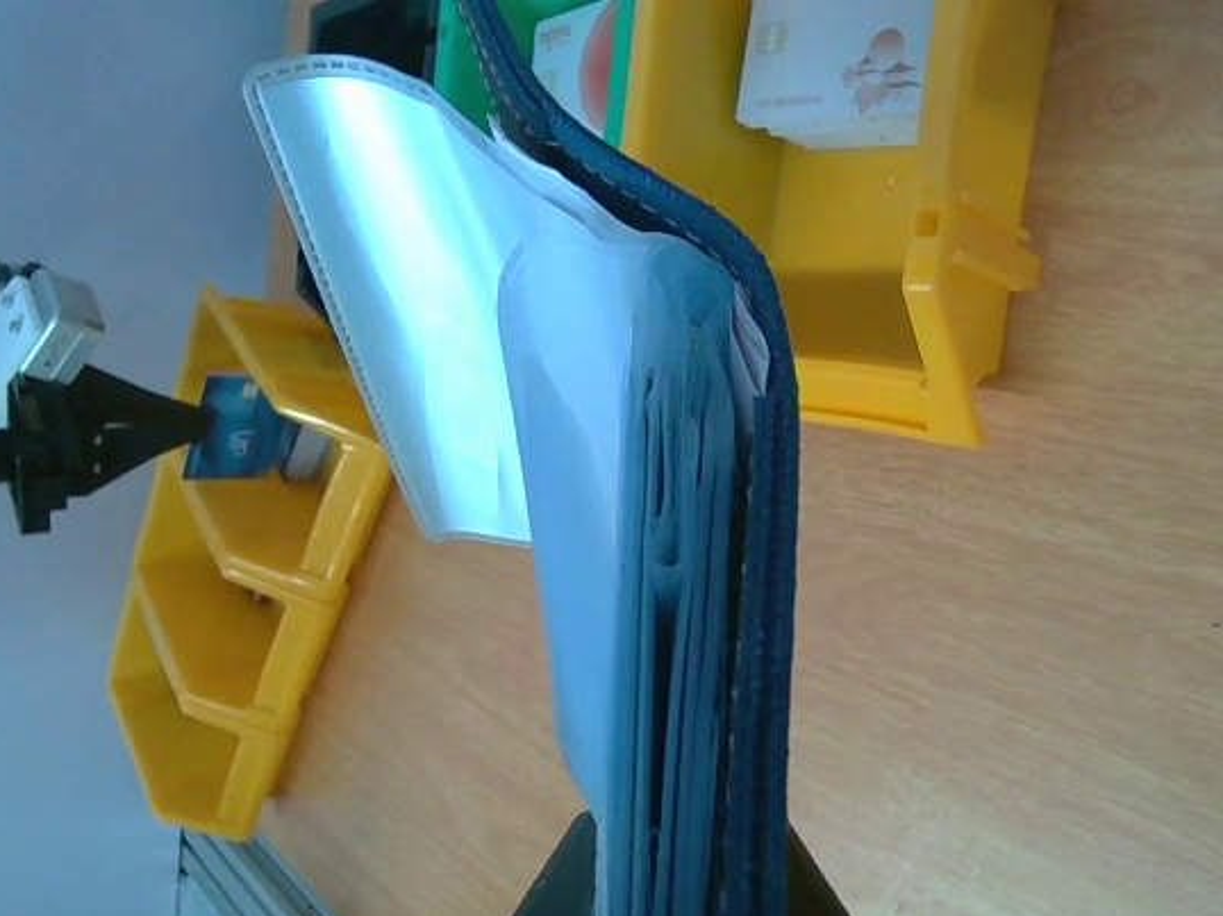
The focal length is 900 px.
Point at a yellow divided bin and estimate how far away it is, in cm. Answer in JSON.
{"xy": [242, 562], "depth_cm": 53.4}
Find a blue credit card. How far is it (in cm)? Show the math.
Location: (248, 442)
Endpoints: (213, 426), (292, 445)
Apparent size = √((292 - 213)² + (445 - 426)²) = 81 px
Actual size ≈ 5.2 cm
Distance from the camera = focal length · actual size / apparent size = 900 · 5.2 / 81 = 57.8 cm
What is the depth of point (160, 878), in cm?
80.9
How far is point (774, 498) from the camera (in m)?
0.070
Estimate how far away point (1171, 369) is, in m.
0.261
